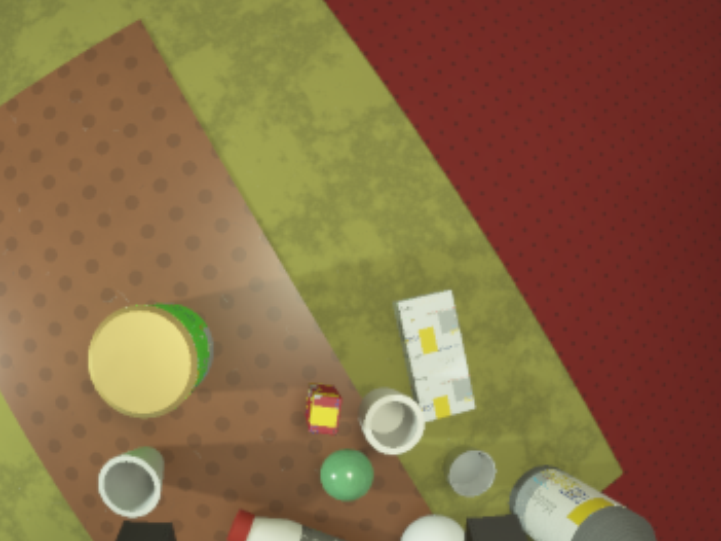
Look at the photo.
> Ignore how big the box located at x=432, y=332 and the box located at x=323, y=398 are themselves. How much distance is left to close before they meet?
about 6.2 centimetres
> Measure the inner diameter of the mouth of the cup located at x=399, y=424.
about 3.6 centimetres
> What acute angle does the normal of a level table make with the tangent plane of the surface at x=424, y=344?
about 90 deg
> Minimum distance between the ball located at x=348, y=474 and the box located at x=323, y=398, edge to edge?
about 2.4 centimetres
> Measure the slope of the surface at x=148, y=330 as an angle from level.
about 0 deg
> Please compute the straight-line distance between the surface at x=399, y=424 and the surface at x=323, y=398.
about 9.9 centimetres
